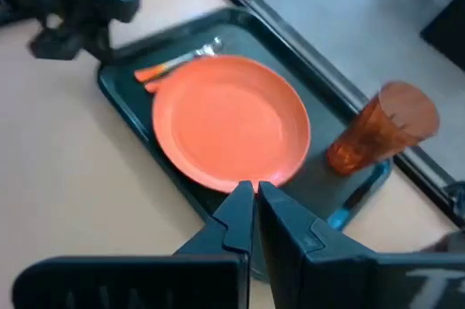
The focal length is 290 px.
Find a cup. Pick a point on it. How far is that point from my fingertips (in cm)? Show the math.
Where the fingertips would meet: at (261, 196), depth: about 10.9 cm
Cup: at (396, 122), depth: about 40.0 cm
Ahead = object depth - fingertip depth = 40.0 - 10.9 = 29.1 cm
Right of the fingertips: about 21.6 cm
Down from the fingertips: about -5.4 cm
Total distance = sqrt(ahead^2 + right^2 + down^2) = sqrt(29.1^2 + 21.6^2 + (-5.4)^2) = 36.6 cm
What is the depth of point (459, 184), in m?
0.514
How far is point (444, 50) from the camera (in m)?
2.460
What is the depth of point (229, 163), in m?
0.456
